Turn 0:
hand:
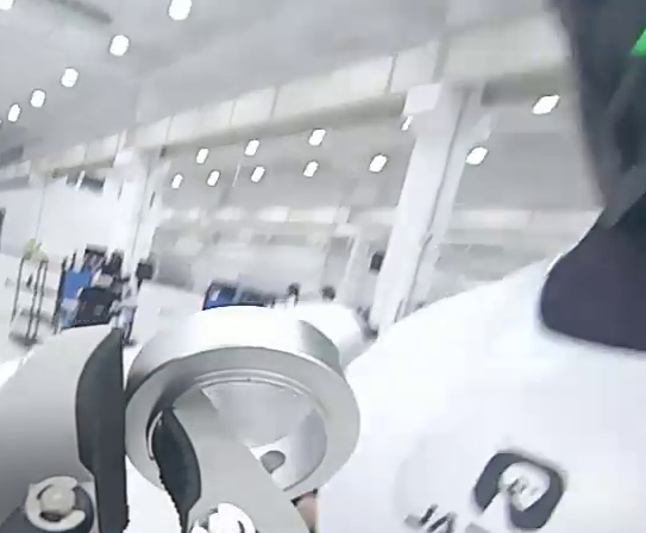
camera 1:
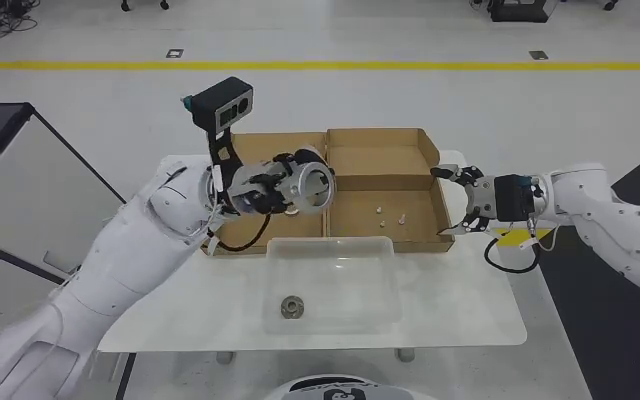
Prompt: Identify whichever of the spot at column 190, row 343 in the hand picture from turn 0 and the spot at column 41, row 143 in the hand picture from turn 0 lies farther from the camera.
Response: the spot at column 41, row 143 in the hand picture from turn 0

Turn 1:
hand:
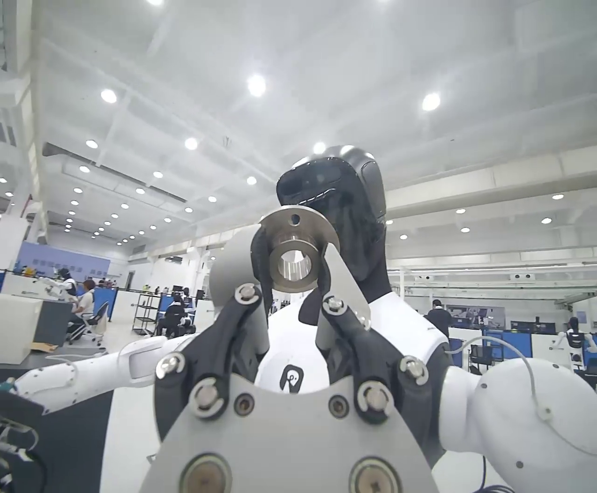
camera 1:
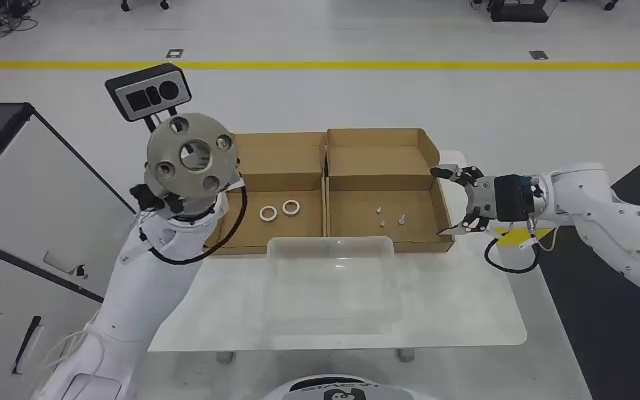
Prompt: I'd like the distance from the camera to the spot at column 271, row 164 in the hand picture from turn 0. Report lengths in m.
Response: 8.11 meters

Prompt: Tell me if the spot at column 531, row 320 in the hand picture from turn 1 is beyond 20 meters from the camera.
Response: no

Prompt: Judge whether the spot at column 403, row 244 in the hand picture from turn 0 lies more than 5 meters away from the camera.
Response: yes

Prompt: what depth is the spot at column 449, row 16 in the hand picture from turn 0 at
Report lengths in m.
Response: 6.98 meters

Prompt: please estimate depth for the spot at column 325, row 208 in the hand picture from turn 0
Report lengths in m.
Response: 7.86 meters

